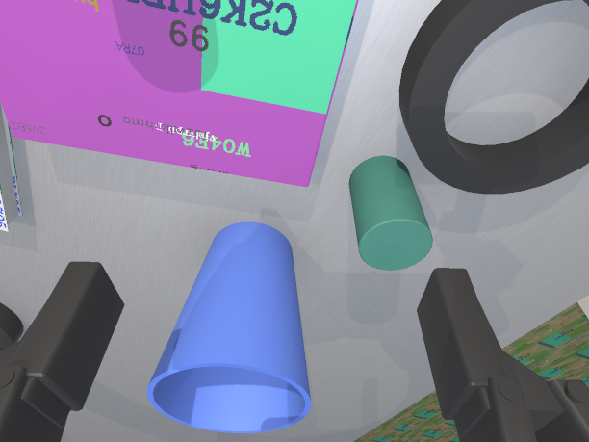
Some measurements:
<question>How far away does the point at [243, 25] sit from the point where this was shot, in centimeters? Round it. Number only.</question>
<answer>15</answer>
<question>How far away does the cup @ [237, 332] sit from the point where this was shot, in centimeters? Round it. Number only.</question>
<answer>18</answer>
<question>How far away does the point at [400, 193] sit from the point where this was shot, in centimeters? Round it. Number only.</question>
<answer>19</answer>
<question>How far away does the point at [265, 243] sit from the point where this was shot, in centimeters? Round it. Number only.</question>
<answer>24</answer>
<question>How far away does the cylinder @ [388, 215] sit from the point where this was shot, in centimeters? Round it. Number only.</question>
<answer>18</answer>
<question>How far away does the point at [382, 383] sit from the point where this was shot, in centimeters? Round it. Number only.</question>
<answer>40</answer>
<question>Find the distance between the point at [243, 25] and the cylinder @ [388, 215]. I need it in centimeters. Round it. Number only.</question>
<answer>10</answer>
